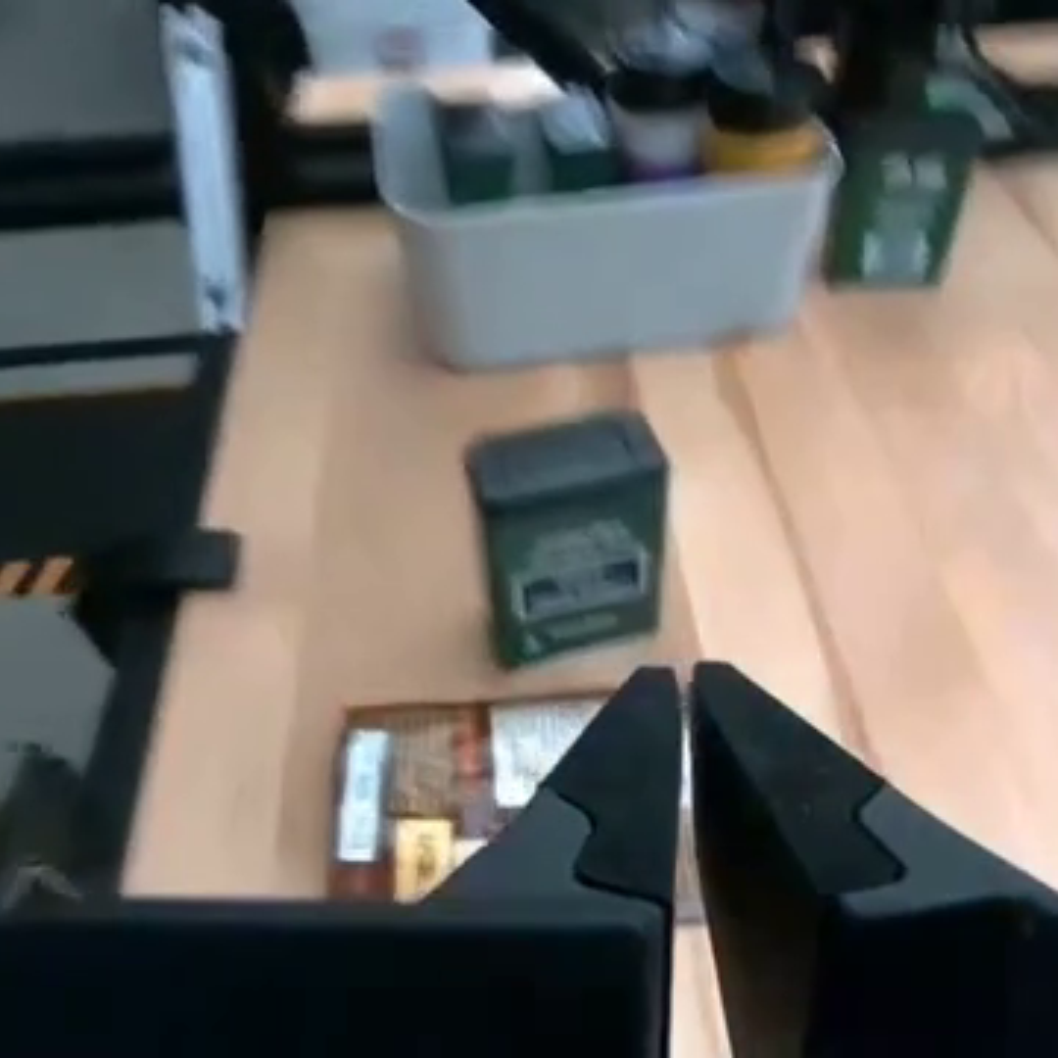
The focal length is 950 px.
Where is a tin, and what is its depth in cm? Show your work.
Pixel: (568, 542)
Edges: (482, 553), (665, 523)
Span in pixels = sqrt((665 - 482)^2 + (553 - 523)^2) = 185 px
Physical span ≈ 5.7 cm
Distance = focal length * physical span / span in pixels = 950 * 5.7 / 185 = 29.3 cm
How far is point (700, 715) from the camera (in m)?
0.089
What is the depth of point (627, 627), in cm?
32.4
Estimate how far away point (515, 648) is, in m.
0.314
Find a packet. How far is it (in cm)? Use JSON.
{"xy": [436, 794], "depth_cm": 27.6}
